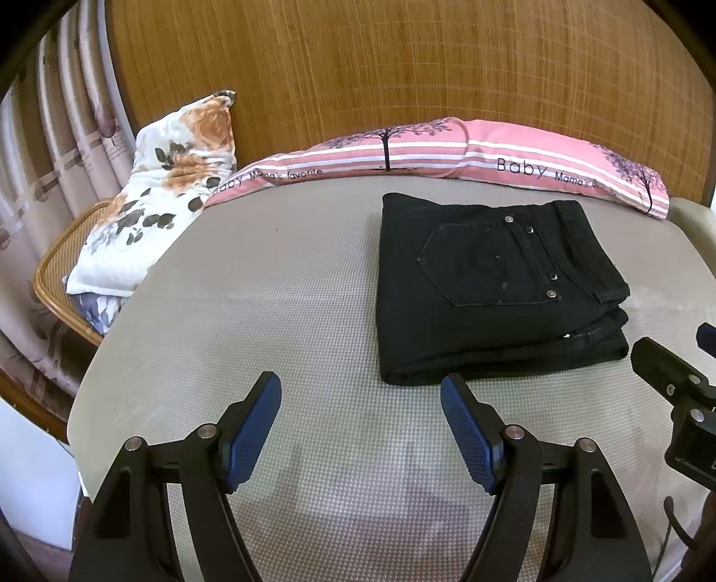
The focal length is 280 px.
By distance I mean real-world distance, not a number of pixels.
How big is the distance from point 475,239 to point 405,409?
182 mm

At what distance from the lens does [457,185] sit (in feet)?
1.343

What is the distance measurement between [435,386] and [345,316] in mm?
108

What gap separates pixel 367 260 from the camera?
12.26 inches

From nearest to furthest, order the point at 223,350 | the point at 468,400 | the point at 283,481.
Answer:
the point at 468,400, the point at 283,481, the point at 223,350

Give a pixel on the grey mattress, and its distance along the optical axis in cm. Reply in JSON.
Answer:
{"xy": [269, 314], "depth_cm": 28.0}

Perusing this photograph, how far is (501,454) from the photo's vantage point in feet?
0.208

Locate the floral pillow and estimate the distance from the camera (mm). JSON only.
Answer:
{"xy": [164, 196], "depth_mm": 522}

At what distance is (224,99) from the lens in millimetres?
502

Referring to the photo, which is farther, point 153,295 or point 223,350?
point 153,295

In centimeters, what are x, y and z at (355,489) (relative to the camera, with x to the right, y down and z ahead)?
(-0.4, 13.0, 16.0)

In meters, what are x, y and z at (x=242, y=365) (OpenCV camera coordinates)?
(-0.112, 0.060, 0.241)

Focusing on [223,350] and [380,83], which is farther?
[380,83]

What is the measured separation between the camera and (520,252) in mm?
240

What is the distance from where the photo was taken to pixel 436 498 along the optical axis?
14.6 centimetres

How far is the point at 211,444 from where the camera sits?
65 mm

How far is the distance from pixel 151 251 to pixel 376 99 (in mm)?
574

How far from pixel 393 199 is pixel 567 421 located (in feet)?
0.957

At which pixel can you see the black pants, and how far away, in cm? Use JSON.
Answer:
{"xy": [496, 292], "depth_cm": 22.1}

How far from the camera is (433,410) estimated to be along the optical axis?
19.0 centimetres

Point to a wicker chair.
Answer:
(49,276)
